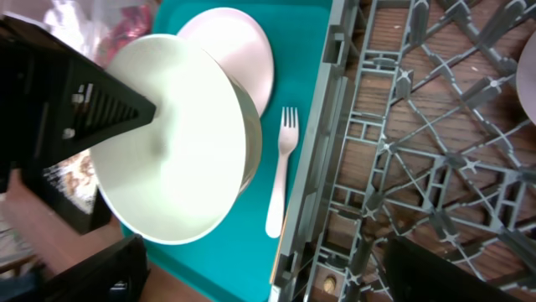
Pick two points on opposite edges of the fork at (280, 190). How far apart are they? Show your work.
Physical span ≈ 15.7 cm
Edges: (274, 238), (292, 108)
Apparent span = √((292 − 274)² + (238 − 108)²) = 131 px
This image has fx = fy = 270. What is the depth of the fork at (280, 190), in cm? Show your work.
Distance from the camera = focal length × physical span / apparent span = 270 × 15.7 / 131 = 32.4 cm
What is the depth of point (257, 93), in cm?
33.8
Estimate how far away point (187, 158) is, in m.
0.207
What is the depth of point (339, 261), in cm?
28.8
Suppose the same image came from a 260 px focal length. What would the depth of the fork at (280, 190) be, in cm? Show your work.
Distance from the camera = focal length × physical span / apparent span = 260 × 15.7 / 131 = 31.2 cm
